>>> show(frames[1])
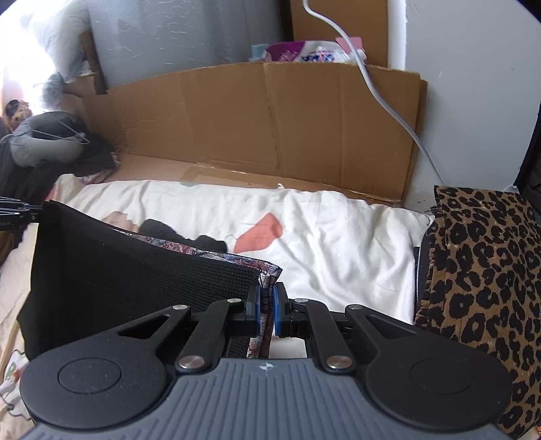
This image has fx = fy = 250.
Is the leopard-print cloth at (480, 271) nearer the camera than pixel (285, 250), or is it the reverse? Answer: The leopard-print cloth at (480, 271)
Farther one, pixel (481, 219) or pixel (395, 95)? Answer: Pixel (395, 95)
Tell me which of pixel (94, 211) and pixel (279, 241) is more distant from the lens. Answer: Pixel (94, 211)
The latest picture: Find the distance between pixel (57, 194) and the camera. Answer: 18.2 in
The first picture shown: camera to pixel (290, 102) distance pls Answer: 14.0 in
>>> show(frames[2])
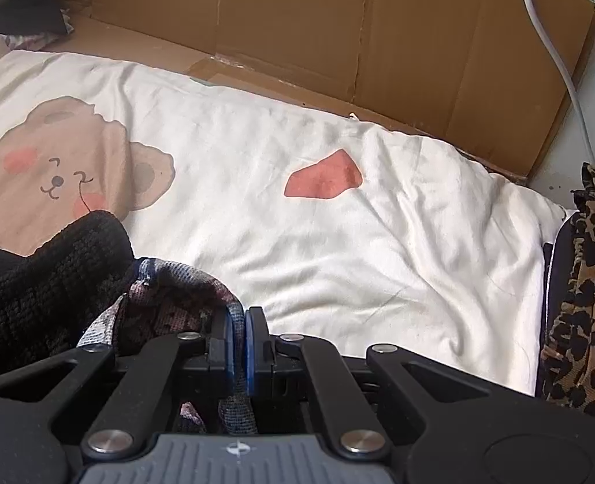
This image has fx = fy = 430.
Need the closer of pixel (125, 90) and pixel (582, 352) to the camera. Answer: Pixel (582, 352)
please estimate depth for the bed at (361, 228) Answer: 13.8 in
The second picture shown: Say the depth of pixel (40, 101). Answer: 16.1 in
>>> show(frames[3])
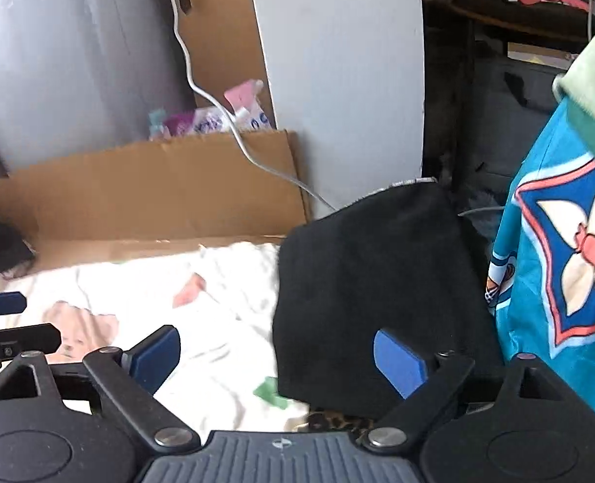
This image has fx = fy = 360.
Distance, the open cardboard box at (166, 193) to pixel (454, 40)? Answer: 25.0 in
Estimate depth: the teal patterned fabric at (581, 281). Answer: 8.8 in
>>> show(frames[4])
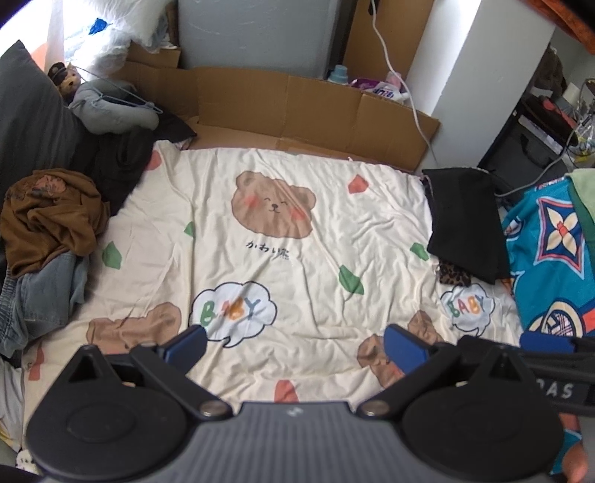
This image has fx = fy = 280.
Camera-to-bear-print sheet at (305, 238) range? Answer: 24.3 in
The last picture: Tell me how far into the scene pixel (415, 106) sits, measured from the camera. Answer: 29.0 in
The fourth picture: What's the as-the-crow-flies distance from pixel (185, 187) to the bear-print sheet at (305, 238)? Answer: 12.9 in
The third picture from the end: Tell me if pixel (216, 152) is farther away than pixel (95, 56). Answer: No
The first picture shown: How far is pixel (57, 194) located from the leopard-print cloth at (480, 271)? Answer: 31.4 in
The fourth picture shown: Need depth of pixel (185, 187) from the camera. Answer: 25.0 in
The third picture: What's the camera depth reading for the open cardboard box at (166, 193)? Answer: 26.7 in
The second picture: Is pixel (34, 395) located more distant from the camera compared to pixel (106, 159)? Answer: No
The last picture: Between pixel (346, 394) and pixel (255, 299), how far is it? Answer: 10.0 in
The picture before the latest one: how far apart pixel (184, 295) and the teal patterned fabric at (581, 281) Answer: 22.4 in
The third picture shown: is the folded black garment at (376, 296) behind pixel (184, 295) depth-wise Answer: No
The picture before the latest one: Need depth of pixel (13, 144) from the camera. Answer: 26.7 in
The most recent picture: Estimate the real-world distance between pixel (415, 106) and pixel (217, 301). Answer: 32.9 in
